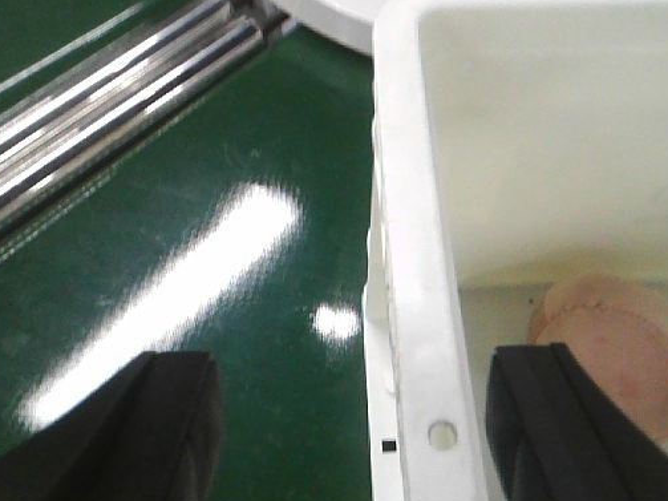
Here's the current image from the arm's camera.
1. What is the distance between the camera and point (238, 340)? [cm] No need to be exact.
39cm.
2. How far is point (569, 227) to point (575, 136)? [cm] No need to be exact.
8cm.
3. How do point (375, 362) and point (469, 109) compare, which is closer to the camera?
Point (469, 109).
4. Along the viewing direction, how far away is point (575, 136)? [cm] No need to be exact.
27cm.
5. If you measured from the camera, how much farther would point (221, 197) be than point (569, 227)? [cm] No need to be exact.
11cm.
6. Measure the straight-line distance from point (238, 340) to point (469, 109). [cm] No need to be exact.
21cm.
7. Point (375, 362) from point (13, 343), distance? [cm] No need to be exact.
21cm.
